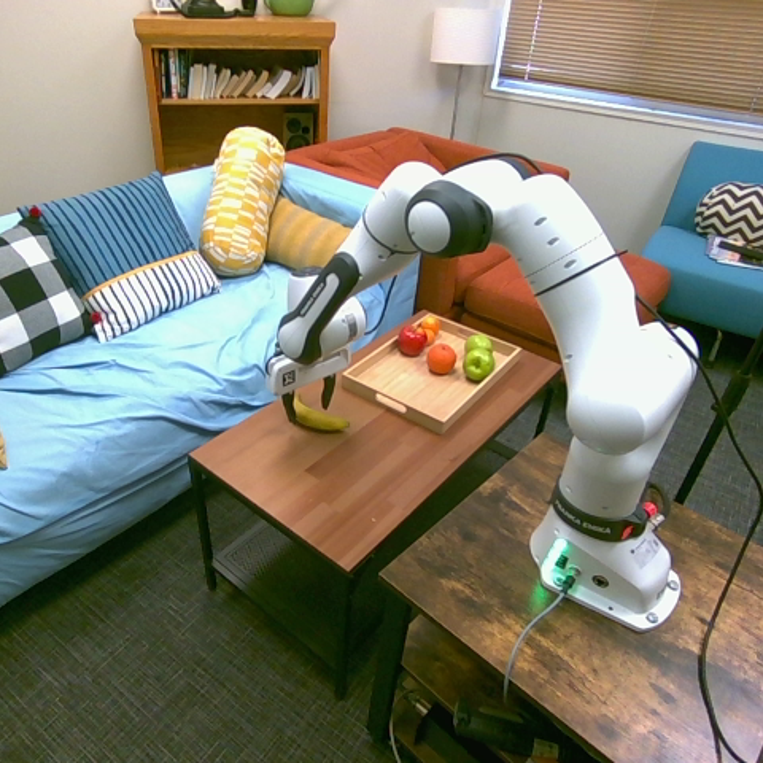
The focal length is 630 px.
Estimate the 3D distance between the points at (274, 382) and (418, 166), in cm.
53.7
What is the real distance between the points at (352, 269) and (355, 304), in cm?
18.5
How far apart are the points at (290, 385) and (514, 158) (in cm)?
62.8
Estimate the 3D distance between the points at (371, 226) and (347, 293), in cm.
11.3
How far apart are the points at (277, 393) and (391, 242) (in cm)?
45.2
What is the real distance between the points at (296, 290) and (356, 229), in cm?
23.2
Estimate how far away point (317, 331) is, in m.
1.09
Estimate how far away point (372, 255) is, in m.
0.99
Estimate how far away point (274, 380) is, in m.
1.28
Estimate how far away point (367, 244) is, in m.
0.99
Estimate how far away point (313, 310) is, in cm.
108.0
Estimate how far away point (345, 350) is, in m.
1.36
